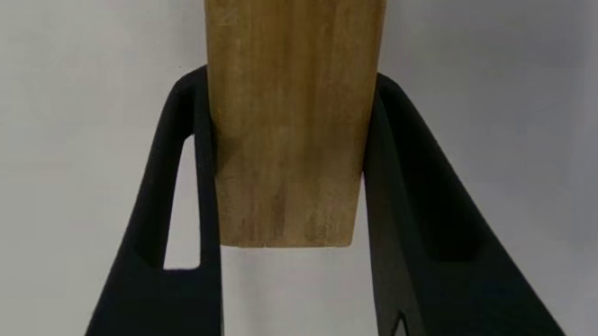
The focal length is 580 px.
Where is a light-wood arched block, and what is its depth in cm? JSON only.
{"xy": [289, 85], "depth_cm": 10.3}
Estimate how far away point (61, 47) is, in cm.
16.3
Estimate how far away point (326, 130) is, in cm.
10.8
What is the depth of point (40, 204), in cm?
19.2
